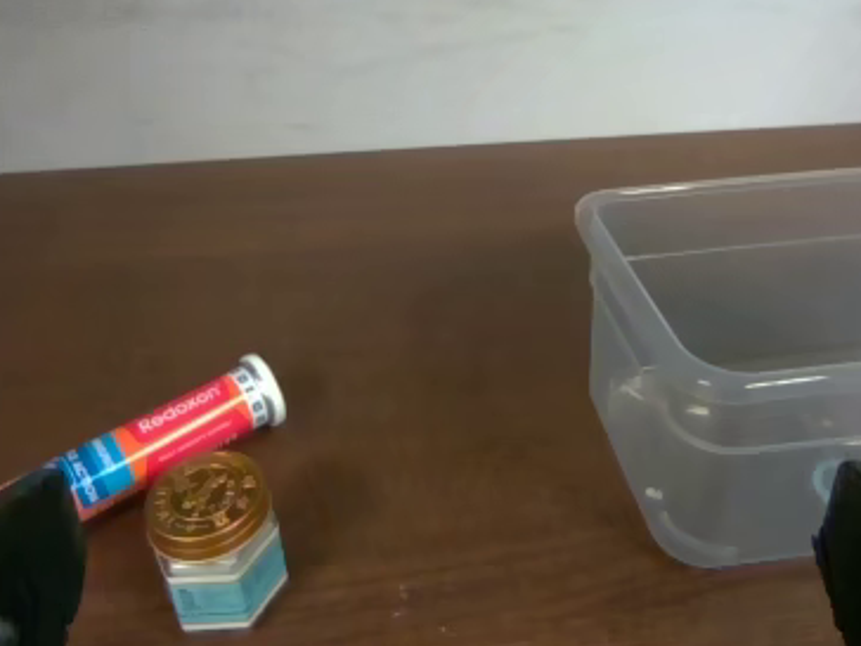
Compared with the jaws, the jar is off to the left.
Compared with the jaws, the container at 812,294 is off to the right.
The approach-axis offset between the TCP and the jar is eleven centimetres.
In the gripper's forward direction, the gap from the tips to the container at 812,294 measures twenty-five centimetres.
